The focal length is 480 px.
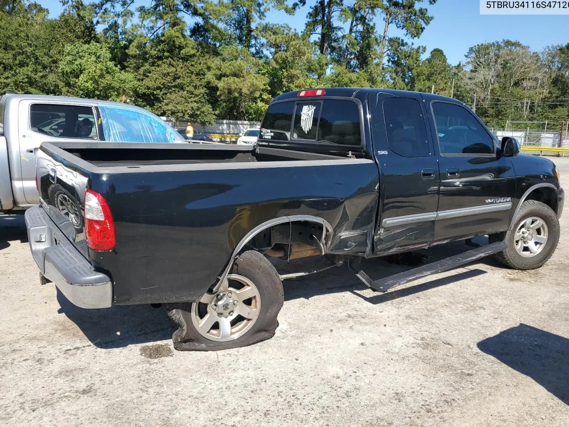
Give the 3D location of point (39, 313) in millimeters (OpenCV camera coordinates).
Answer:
(-2139, 870, 4220)

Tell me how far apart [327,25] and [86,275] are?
45.1 meters

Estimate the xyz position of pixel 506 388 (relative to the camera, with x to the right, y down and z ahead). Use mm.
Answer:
(1489, 1173, 3200)

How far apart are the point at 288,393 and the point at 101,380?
48.5 inches

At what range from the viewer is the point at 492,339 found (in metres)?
3.92

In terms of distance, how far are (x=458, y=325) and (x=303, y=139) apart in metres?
2.29

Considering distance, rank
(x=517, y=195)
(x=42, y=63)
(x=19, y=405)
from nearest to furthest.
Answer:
(x=19, y=405)
(x=517, y=195)
(x=42, y=63)

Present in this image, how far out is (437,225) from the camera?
4610 millimetres

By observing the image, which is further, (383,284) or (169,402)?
(383,284)

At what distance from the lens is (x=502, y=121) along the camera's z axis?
158 feet

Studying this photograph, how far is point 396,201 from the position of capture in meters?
4.18

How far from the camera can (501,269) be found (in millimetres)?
5814

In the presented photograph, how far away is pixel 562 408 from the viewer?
3.00 metres

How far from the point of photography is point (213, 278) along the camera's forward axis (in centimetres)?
323

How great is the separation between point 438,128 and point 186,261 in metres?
2.90

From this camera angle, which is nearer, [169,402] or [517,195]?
[169,402]

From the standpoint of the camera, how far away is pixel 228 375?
3.27m

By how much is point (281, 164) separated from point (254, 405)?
1647 mm

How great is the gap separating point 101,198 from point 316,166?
1573 mm

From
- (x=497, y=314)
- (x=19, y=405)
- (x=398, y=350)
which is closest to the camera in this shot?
(x=19, y=405)

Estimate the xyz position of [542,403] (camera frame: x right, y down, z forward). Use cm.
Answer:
(165, 121, 305)

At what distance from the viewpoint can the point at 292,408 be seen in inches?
115
